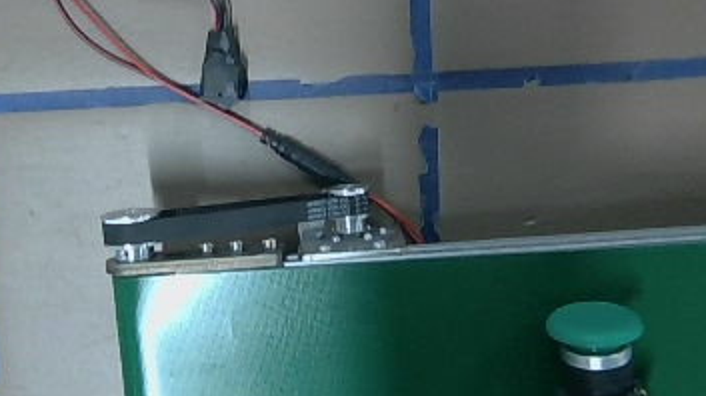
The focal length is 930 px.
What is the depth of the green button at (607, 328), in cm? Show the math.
Actual size ≈ 4.0 cm
Opposite edges: (547, 328), (643, 328)
Size in pixels = 643 − 547 = 96 px
Distance from the camera = focal length × actual size ÷ size in pixels = 930 × 4.0 ÷ 96 = 38.8 cm
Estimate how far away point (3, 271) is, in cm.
49.9
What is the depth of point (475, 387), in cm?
41.2
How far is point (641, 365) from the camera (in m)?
0.407
